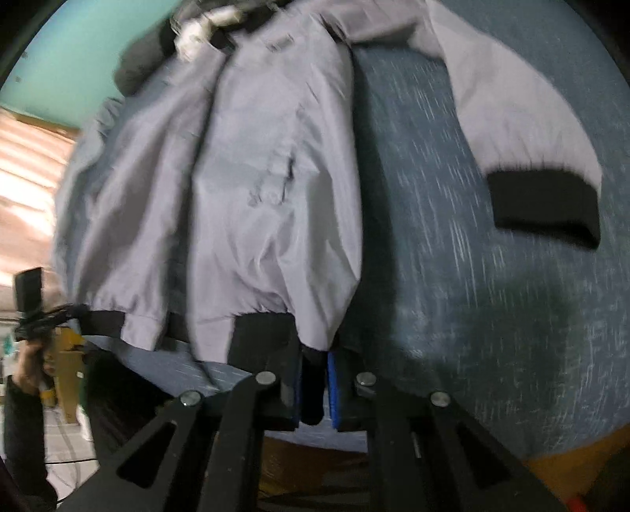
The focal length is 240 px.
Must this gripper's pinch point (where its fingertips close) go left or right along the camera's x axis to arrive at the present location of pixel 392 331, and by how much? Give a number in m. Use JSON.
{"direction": "right", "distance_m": 0.045}

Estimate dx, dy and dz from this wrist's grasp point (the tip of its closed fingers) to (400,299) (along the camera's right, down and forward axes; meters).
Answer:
(0.050, -0.018, 0.006)

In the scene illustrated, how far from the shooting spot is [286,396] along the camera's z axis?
7.2cm

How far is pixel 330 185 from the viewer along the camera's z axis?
5.12 inches

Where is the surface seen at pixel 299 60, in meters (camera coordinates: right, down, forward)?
(-0.014, -0.203, 0.171)

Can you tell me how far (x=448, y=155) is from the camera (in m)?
0.13

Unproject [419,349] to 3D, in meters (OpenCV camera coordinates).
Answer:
(0.062, 0.047, 0.126)

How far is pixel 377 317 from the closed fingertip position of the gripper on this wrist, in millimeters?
39

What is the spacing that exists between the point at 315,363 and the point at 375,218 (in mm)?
95

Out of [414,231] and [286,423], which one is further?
[414,231]

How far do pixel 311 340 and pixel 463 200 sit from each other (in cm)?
12.2

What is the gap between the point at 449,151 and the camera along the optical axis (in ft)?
0.43

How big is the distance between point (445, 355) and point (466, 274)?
4.8 cm

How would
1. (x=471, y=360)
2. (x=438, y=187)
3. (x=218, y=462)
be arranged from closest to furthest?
1. (x=218, y=462)
2. (x=471, y=360)
3. (x=438, y=187)

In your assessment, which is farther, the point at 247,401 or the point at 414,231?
the point at 414,231

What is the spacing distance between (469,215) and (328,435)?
16.6cm

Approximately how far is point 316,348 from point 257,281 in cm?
5.5

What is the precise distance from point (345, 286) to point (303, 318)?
0.02 meters

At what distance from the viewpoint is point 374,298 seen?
0.14 m

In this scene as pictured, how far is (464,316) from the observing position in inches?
4.61

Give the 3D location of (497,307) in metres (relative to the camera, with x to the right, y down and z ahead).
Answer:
(0.106, 0.022, 0.108)

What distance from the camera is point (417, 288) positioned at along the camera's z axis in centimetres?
13.2

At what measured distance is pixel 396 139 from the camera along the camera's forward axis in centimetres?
14.9

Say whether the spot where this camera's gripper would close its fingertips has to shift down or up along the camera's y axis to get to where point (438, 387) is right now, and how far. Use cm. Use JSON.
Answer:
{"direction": "down", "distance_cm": 3.2}

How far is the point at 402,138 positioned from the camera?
0.15 meters

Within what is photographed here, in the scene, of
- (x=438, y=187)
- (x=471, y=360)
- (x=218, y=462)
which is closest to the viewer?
(x=218, y=462)

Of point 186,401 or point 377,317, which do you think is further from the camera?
point 377,317
